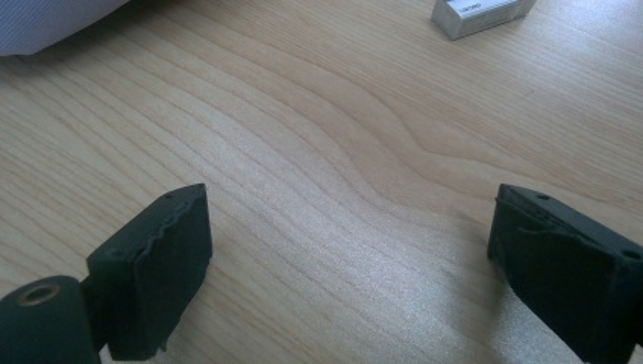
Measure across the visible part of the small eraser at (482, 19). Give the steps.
Real span ≈ 3.7 cm
Edge pixels: (431, 19), (513, 19)
Span in the image = 513 − 431 = 82 px
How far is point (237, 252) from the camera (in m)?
0.100
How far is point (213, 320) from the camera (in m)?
0.091
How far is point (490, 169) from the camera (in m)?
0.113
